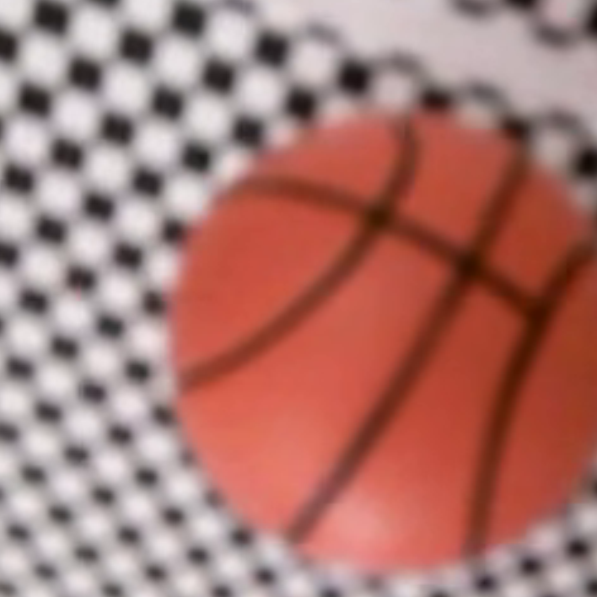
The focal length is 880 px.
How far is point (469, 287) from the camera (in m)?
0.091
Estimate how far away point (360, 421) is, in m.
0.090
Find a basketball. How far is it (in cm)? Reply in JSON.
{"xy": [395, 322], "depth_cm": 8.9}
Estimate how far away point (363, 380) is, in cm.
8.9
